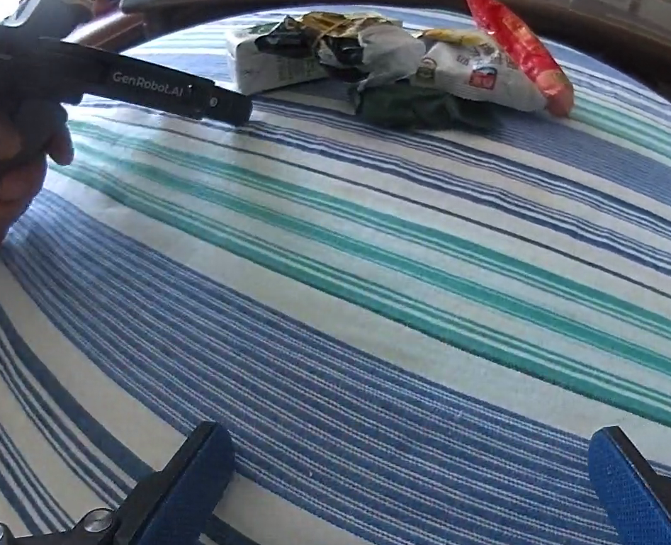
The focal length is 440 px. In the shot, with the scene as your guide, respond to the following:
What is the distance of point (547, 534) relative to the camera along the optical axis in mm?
91

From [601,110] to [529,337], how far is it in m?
0.23

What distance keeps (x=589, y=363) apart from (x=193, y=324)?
137mm

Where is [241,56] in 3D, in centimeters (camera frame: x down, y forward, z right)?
(-13.6, 25.0, -6.3)

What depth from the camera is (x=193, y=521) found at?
0.09 m

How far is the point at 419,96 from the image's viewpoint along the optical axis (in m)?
0.22

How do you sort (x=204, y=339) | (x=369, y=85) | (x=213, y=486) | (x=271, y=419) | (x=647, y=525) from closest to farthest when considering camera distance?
(x=647, y=525), (x=213, y=486), (x=271, y=419), (x=204, y=339), (x=369, y=85)

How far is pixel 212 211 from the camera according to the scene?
0.19 meters

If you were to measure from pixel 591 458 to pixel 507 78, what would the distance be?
0.686 ft

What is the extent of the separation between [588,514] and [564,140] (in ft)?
0.68

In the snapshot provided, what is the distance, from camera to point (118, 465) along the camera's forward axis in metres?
0.11

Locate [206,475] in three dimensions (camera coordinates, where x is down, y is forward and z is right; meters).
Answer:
(0.049, 0.097, -0.033)

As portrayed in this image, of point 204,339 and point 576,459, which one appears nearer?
point 576,459

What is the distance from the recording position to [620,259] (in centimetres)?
15.8

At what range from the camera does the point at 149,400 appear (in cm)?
12.8

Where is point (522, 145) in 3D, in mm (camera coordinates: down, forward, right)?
(-72, 220, 101)

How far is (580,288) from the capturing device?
0.487 feet

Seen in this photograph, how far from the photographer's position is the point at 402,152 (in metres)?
0.21

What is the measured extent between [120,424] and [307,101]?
0.21 metres

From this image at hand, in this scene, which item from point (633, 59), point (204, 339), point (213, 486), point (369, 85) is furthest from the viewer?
point (633, 59)

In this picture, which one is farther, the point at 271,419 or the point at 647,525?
the point at 271,419

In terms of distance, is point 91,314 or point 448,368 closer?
point 448,368

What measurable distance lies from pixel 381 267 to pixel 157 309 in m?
0.09
